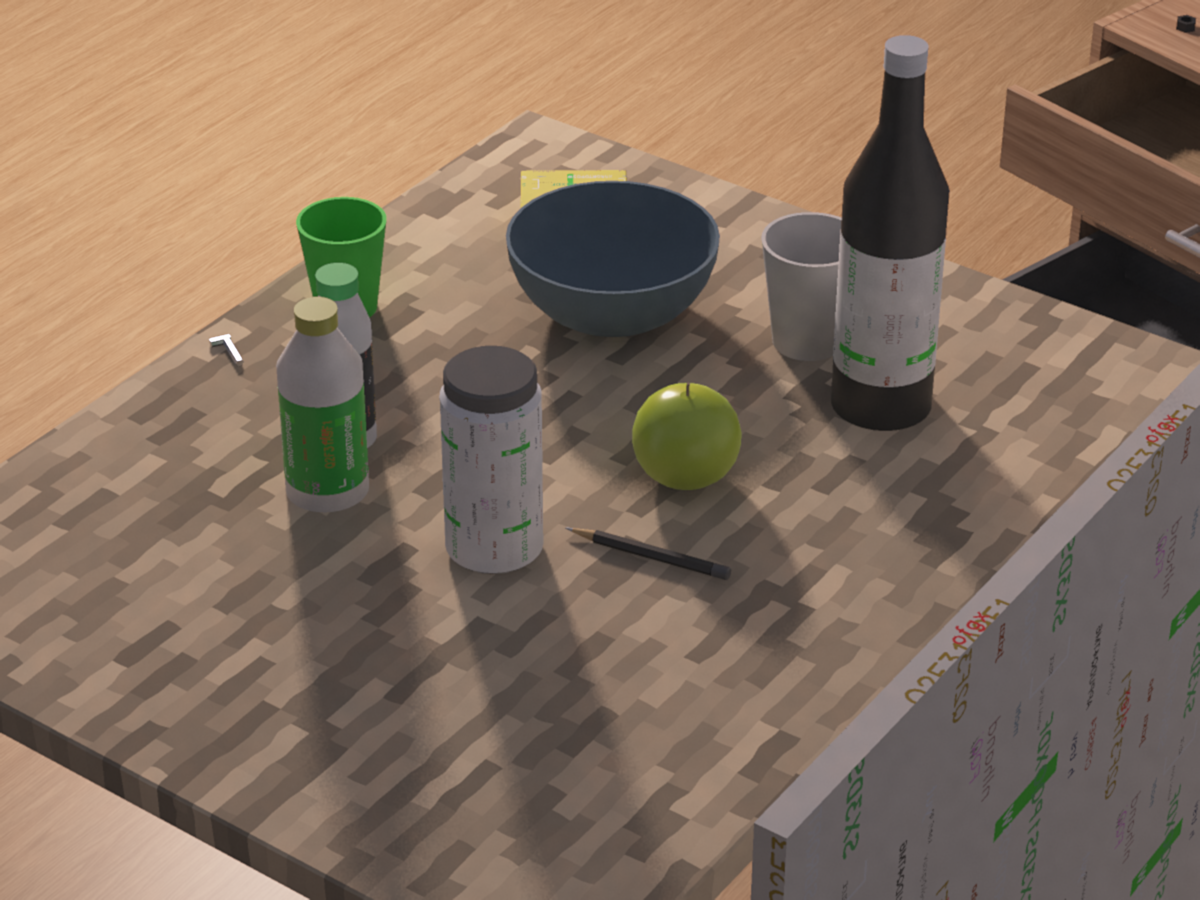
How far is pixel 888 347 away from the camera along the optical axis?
2.12m

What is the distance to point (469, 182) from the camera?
2455 millimetres

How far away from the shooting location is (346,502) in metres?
2.08

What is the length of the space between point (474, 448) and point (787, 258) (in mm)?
399

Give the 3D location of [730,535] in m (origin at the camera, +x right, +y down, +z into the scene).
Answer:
(0.092, 0.060, 2.063)

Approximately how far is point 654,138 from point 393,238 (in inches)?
63.66

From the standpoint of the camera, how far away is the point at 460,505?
6.539 feet

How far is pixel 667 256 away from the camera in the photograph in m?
2.32

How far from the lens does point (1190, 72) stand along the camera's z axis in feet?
9.70

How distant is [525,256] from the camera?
2.29m

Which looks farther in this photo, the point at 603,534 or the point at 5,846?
the point at 5,846

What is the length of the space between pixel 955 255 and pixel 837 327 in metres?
1.61

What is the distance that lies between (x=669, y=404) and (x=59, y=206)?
1923mm

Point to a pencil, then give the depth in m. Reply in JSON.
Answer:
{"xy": [655, 553], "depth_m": 2.034}

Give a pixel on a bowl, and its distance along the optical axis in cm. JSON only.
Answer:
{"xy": [612, 255], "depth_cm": 233.3}

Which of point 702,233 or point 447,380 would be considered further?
point 702,233

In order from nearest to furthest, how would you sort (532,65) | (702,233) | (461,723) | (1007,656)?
(1007,656) < (461,723) < (702,233) < (532,65)

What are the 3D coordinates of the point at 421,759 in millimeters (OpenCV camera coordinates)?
(-115, 199, 1872)

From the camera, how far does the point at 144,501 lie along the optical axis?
2094mm
